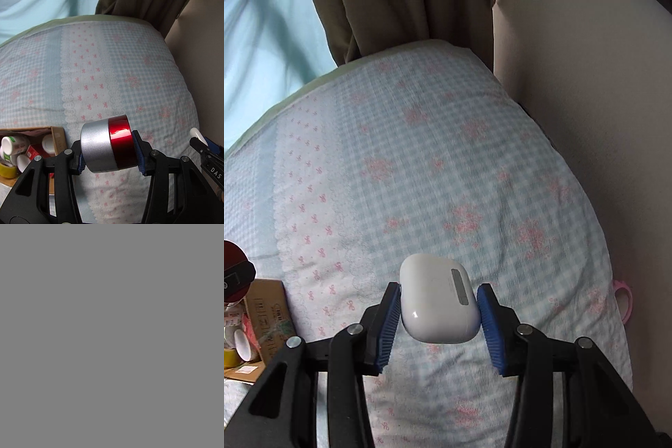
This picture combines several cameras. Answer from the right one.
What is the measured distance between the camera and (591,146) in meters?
0.363

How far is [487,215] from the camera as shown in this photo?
291mm

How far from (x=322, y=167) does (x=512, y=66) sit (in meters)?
0.586

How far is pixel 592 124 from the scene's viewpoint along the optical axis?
332 millimetres

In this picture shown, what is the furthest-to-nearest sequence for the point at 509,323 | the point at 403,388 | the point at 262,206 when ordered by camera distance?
the point at 262,206 > the point at 403,388 > the point at 509,323

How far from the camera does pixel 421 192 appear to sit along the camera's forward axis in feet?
1.012

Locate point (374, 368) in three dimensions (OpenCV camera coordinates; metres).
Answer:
(-0.024, 0.049, 0.056)

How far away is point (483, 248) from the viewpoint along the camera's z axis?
28.1 centimetres

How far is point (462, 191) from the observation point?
30.3 cm

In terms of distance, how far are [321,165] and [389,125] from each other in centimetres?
15.0

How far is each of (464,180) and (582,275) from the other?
9.05 inches

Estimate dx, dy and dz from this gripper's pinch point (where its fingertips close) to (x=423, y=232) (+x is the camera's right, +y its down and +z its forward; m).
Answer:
(-0.029, -0.032, 0.168)

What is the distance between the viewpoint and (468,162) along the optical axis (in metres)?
0.316

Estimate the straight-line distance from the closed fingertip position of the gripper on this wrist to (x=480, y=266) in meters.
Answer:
0.158

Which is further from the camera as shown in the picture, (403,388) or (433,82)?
(433,82)

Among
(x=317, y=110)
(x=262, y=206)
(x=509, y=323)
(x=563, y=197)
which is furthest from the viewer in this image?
(x=317, y=110)

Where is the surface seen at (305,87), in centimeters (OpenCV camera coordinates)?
(-40.7, -41.2, 41.6)

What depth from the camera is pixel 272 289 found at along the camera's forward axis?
0.844 ft

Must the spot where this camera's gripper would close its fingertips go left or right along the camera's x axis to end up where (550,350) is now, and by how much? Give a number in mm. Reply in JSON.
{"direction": "right", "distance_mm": 42}

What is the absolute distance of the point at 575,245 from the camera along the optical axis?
275 mm

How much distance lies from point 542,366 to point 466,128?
35.2 cm

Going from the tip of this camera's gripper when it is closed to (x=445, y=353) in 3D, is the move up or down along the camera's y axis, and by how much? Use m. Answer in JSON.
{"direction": "down", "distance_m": 0.132}

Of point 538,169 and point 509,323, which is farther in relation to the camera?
point 538,169

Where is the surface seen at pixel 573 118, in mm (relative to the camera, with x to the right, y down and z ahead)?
(291, -245, 377)

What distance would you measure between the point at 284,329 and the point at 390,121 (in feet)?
1.376

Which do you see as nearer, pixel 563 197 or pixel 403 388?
pixel 403 388

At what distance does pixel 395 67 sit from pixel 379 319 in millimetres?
525
